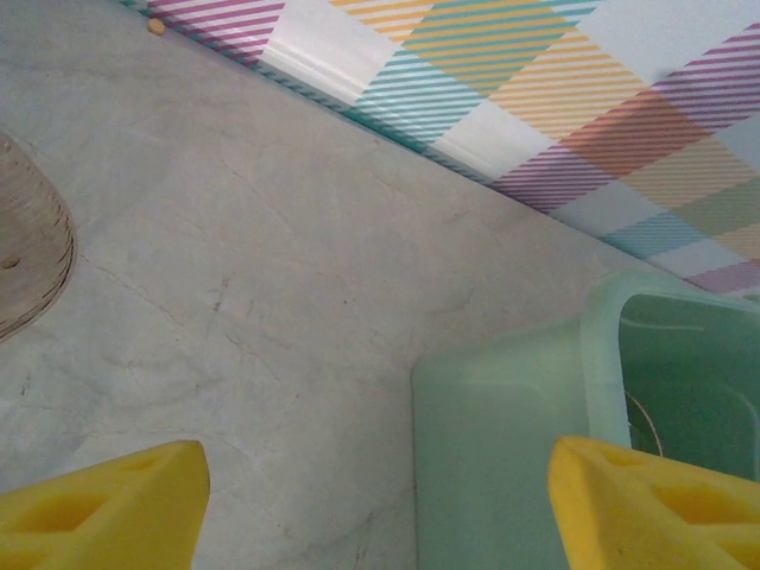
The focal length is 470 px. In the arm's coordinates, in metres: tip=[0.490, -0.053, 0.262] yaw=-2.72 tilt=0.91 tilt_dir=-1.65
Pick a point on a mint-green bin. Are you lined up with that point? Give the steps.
Mint-green bin: pixel (658, 350)
Where the gripper would land if lowered straight down: (174, 447)
Gap right in the image ≈ 0.362 m
Gap up in the image ≈ 0.072 m
Image right, in the arm's axes = (cos(yaw), sin(yaw)) = (cos(-2.72), sin(-2.72)) = (-0.912, -0.409)
Image up, in the arm's axes = (-sin(yaw), cos(yaw)) = (0.409, -0.912)
Move = gap right × image right + gap up × image up = 0.362 × (-0.912, -0.409) + 0.072 × (0.409, -0.912) = (-0.301, -0.214) m
New position = tip + move = (0.490, -0.053) + (-0.301, -0.214) = (0.189, -0.267) m
Length of the move = √((-0.301)² + (-0.214)²) = 0.369 m
Lined up (within 0.02 m)? 0.369 ≥ 0.02, so no
